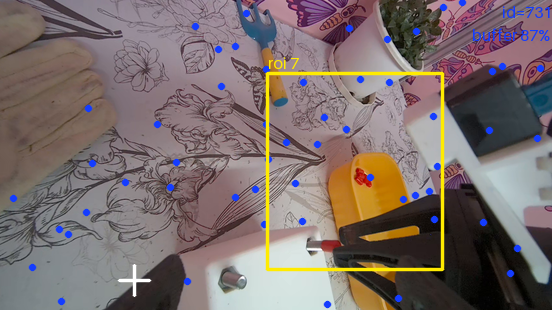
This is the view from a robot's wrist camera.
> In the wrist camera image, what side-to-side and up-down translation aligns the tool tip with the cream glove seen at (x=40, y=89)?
8.8 inches left, 1.7 inches up
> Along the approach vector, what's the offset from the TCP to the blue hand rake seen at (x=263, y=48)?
about 14.3 inches
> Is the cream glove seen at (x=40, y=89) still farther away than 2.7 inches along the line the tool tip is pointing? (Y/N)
Y
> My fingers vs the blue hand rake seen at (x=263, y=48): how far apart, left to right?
2.0 inches left
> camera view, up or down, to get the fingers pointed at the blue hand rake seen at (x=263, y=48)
up
